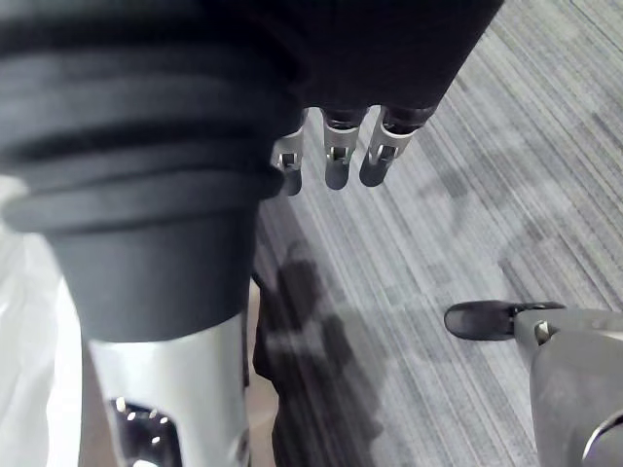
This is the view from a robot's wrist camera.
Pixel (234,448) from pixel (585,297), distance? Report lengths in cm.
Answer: 63.6 centimeters.
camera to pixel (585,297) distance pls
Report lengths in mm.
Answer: 481 millimeters.
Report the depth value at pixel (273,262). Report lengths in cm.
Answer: 73.1 centimeters.
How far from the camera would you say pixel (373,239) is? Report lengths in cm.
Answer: 63.8 centimeters.
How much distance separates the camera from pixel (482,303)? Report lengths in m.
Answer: 0.517 meters.
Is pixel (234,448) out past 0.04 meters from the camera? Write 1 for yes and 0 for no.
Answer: 1
